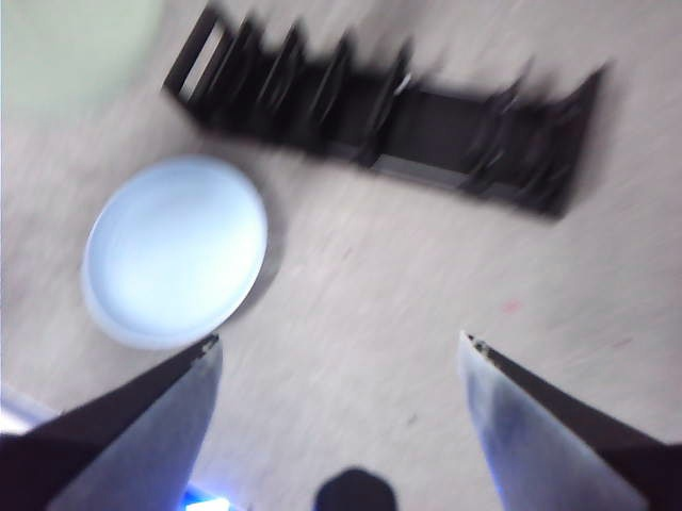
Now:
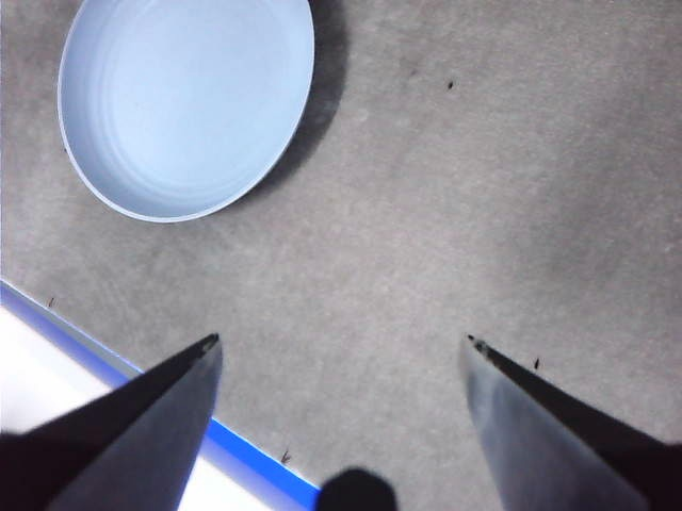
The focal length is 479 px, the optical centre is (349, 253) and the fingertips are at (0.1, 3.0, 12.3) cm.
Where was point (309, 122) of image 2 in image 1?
[262, 275]
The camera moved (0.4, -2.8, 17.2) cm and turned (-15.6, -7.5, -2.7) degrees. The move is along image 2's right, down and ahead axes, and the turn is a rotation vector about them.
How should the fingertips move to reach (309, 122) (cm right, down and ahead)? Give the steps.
Same point in image 1: (262, 275)
Lens distortion: small, but the parallax is too slight for a reliable depth
Depth ≈ 31.1 cm
Right of the camera = (x - centre x) · depth / focal length = (309 - 349) · 31.1 / 479 = -2.6 cm
Down from the camera = (y - centre y) · depth / focal length = (122 - 253) · 31.1 / 479 = -8.5 cm
Offset = (right, down, depth) - fingertips = (-2.6, -8.5, 31.1) - (0.1, 3.0, 12.3) = (-2.7, -11.5, 18.8) cm
Between the fingers? no
